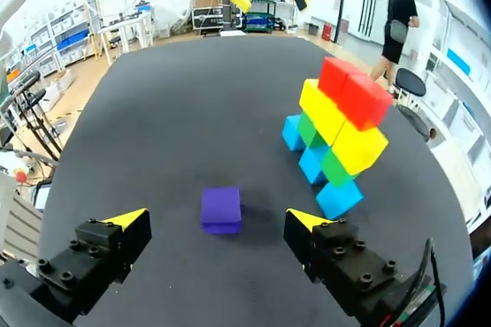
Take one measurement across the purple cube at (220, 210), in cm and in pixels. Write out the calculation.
True size ≈ 3.1 cm
Edge pixels: (200, 210), (241, 210)
Size in pixels = 241 - 200 = 41 px
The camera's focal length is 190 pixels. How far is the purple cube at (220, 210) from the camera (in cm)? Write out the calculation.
Distance = focal length * true size / size in pixels = 190 * 3.1 / 41 = 14.4 cm
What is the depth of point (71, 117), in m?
1.609
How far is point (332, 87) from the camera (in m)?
0.128
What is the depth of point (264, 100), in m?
0.283
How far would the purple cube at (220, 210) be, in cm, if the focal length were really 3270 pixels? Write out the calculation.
Distance = focal length * true size / size in pixels = 3270 * 3.1 / 41 = 247.2 cm
